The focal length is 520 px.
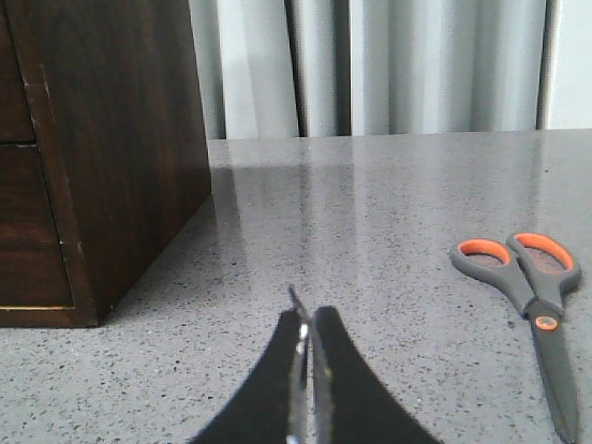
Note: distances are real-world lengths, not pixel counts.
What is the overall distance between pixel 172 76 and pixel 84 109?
144 mm

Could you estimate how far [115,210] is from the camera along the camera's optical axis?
340 millimetres

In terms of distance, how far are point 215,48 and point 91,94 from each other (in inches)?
18.40

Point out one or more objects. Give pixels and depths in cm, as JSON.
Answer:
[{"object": "scissors", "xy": [542, 320], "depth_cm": 28.3}, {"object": "cabinet", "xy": [121, 117], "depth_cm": 34.5}]

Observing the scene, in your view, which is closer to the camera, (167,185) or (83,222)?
(83,222)

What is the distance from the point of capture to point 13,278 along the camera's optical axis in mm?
315

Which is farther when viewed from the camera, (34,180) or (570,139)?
(570,139)

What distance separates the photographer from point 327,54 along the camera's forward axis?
28.15 inches

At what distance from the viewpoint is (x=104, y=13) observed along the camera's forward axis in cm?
32.1

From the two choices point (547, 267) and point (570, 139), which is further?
point (570, 139)

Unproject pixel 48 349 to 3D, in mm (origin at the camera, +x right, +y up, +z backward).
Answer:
(-139, -71, -305)

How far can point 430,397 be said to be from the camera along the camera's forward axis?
0.25 meters

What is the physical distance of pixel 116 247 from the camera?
341 millimetres

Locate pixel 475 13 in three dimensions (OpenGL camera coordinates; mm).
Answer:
(237, 276, -683)

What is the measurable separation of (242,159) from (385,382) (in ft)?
1.48

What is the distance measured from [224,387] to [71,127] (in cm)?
16.1

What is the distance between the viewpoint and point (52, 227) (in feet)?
0.98

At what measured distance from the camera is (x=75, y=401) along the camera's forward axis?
0.863ft
